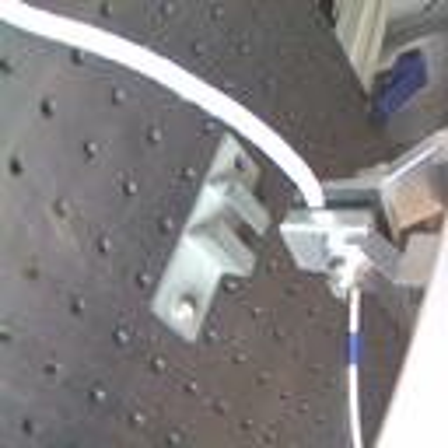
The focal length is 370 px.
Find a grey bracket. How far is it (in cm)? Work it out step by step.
Position in the image: (208, 246)
Endpoints: (187, 228), (254, 258)
Span in pixels = sqrt((254 - 187)**2 + (258 - 228)**2) = 73 px
Actual span ~ 3.6 cm
Distance = focal length * actual span / span in pixels = 370 * 3.6 / 73 = 18.2 cm
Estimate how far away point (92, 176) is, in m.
0.17
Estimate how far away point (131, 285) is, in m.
0.18
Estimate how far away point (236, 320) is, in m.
0.22
